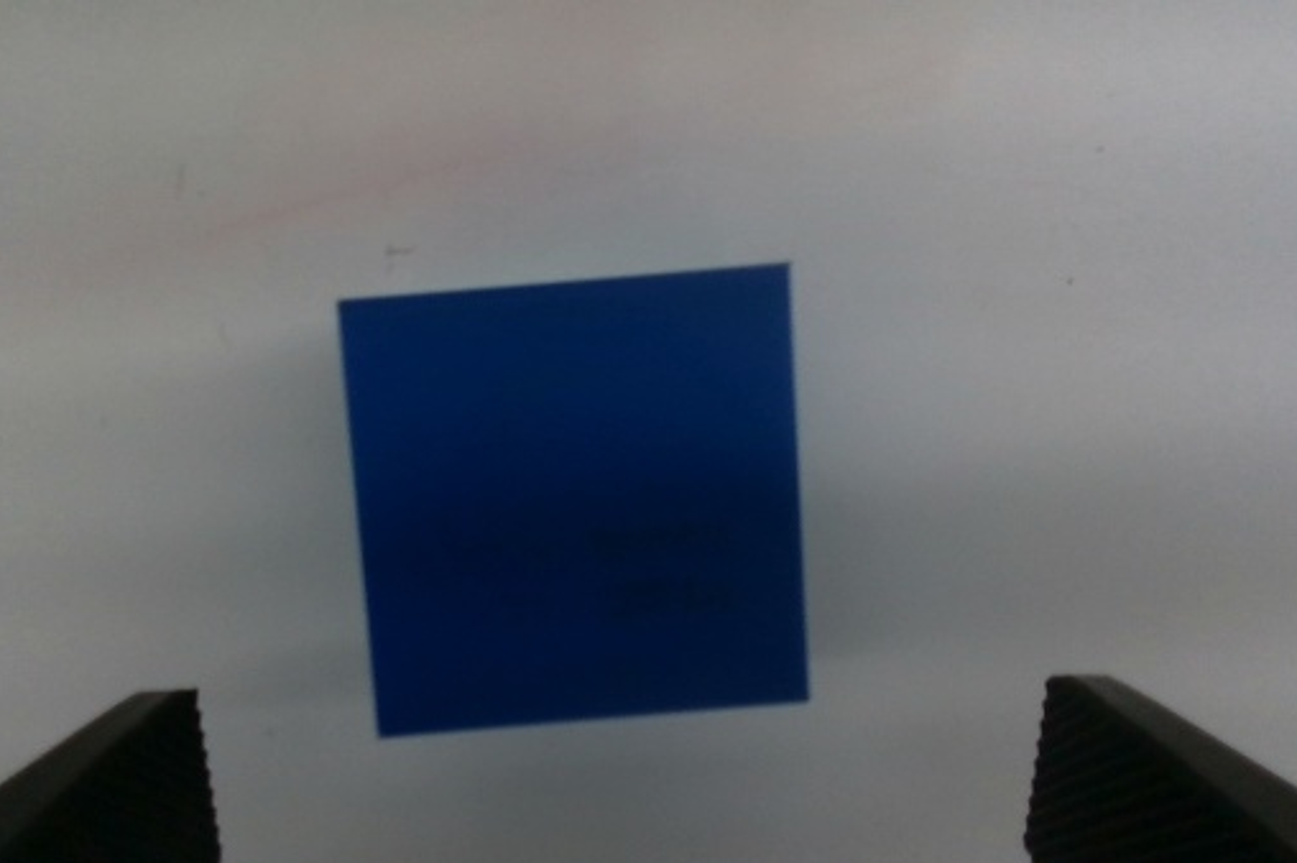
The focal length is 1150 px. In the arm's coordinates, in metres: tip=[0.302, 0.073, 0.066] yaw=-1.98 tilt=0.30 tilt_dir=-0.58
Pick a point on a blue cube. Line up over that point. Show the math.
Blue cube: at (578, 499)
Spot straight below the gripper: (626, 734)
Gap right in the image ≈ -0.006 m
Gap up in the image ≈ 0.028 m
Image right, in the arm's axes = (cos(yaw), sin(yaw)) = (cos(-1.98), sin(-1.98)) = (-0.398, -0.917)
Image up, in the arm's axes = (-sin(yaw), cos(yaw)) = (0.917, -0.398)
Move = gap right × image right + gap up × image up = -0.006 × (-0.398, -0.917) + 0.028 × (0.917, -0.398) = (0.028, -0.006) m
Target = tip + move = (0.302, 0.073) + (0.028, -0.006) = (0.330, 0.067) m
Distance to move = √(0.028² + (-0.006)²) = 0.029 m
Lined up to begin with (within 0.02 m)? 0.029 ≥ 0.02, so no
